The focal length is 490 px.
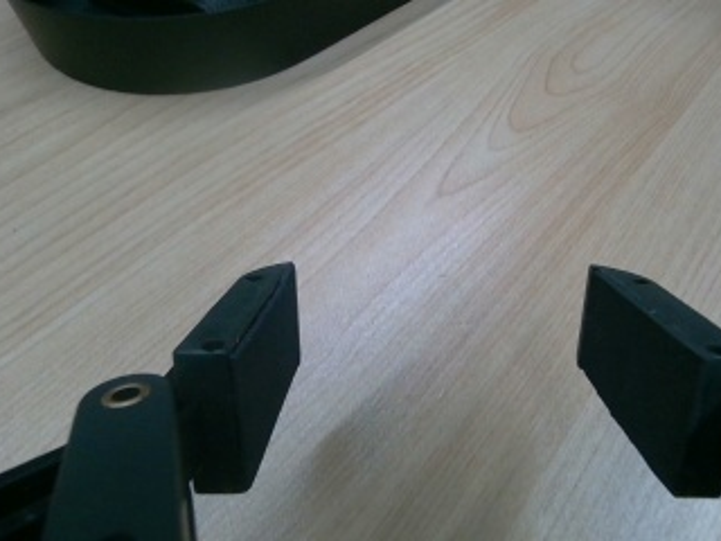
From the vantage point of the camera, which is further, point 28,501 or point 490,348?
point 490,348

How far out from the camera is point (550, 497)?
4.28 inches

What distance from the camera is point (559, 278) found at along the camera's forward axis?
144 millimetres

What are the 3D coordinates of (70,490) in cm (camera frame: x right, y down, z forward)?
(-3.0, 2.3, 5.2)

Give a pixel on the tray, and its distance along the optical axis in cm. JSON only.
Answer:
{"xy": [197, 57], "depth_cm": 19.2}

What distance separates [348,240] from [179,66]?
0.339 feet

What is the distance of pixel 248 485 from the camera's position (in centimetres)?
7.3

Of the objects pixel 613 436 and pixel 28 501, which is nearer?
pixel 28 501

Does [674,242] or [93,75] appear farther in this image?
[93,75]

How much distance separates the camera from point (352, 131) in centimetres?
18.7

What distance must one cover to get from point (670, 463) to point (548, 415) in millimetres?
51

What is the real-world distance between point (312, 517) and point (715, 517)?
0.297 ft

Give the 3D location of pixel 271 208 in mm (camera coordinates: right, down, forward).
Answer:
(-29, -21, 165)

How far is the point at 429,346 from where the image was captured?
13.3cm

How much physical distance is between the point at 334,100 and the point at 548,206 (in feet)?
0.313

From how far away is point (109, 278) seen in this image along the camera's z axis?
151mm

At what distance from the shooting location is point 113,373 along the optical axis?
0.435 feet

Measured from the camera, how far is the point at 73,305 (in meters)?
0.145
